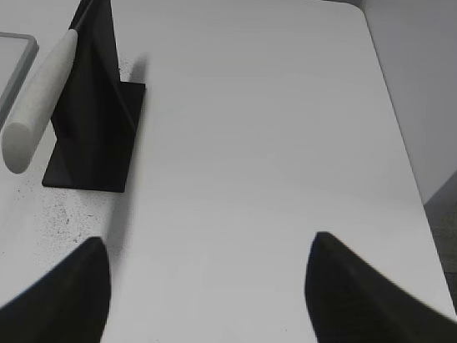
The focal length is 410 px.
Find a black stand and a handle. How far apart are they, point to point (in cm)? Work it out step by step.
Black stand: at (95, 117), depth ≈ 38.3 cm
Handle: at (34, 108), depth ≈ 25.6 cm
Difference in the image plane ≈ 1.5 cm
Depth difference = 38.3 - 25.6 = 12.7 cm
Distance = sqrt(difference in the image plane^2 + depth difference^2) = sqrt(1.5^2 + 12.7^2) = 12.8 cm
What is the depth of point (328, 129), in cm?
47.5
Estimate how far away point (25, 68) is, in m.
0.491
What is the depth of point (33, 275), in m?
0.347
